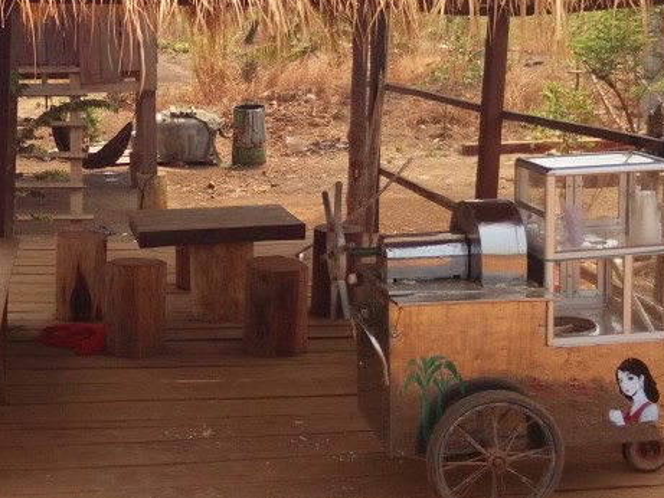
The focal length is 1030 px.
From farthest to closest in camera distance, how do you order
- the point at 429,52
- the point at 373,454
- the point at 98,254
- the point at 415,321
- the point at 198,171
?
the point at 429,52
the point at 198,171
the point at 98,254
the point at 373,454
the point at 415,321

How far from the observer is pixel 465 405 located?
4.05 meters

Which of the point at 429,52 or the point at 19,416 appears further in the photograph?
the point at 429,52

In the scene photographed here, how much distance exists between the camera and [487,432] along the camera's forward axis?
4.26 m

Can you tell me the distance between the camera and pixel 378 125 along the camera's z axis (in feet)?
23.4

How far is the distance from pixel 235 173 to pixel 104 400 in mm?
8465

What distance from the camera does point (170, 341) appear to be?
610 centimetres

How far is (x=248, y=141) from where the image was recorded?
45.4 feet

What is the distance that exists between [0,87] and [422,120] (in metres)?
10.7

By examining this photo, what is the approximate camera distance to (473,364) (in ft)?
13.6

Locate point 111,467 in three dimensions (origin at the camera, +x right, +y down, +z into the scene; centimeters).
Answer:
(-97, 96, 451)

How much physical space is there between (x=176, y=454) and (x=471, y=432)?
134 cm

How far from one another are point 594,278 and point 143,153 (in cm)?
660

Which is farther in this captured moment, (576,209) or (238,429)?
(238,429)

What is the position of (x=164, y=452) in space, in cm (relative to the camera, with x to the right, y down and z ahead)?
(-76, 93, 469)

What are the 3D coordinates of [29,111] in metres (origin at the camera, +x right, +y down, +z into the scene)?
(-5.32, -2.42, 17.57)

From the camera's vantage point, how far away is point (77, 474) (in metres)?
4.42

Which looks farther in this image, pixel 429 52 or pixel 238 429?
pixel 429 52

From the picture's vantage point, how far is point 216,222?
21.2 ft

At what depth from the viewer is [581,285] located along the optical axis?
4926 mm

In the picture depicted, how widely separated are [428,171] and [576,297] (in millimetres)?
9065

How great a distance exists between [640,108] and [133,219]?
20.2ft

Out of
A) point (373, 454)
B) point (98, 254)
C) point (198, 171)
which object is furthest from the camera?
point (198, 171)
